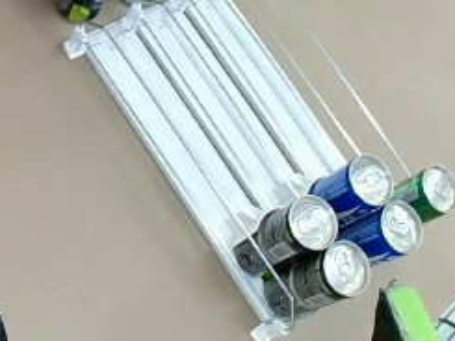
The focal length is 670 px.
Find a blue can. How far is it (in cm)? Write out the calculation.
Pixel: (357, 188)
Opposite edges: (342, 169), (368, 212)
Size in pixels = √((368 - 342)² + (212 - 169)²) = 50 px
Real size ≈ 4.7 cm
Distance = focal length · real size / size in pixels = 670 · 4.7 / 50 = 63.0 cm
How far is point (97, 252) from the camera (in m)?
0.643
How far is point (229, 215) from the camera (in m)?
0.700
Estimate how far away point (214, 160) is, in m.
0.723
